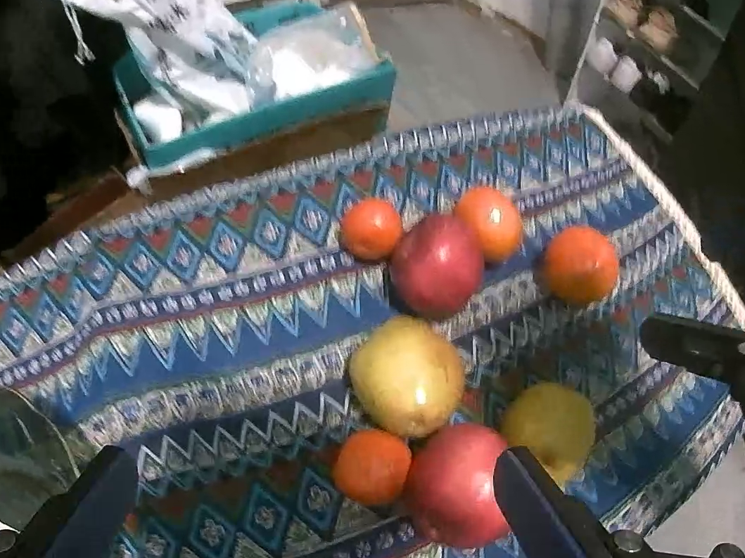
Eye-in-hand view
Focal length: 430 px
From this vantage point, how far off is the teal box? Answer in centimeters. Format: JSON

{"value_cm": 46.0}

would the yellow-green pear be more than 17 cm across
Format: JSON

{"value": false}

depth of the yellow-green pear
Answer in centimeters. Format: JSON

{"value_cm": 23.3}

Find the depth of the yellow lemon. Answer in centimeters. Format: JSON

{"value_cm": 22.1}

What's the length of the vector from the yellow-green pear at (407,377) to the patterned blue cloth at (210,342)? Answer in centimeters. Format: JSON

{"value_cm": 14.1}

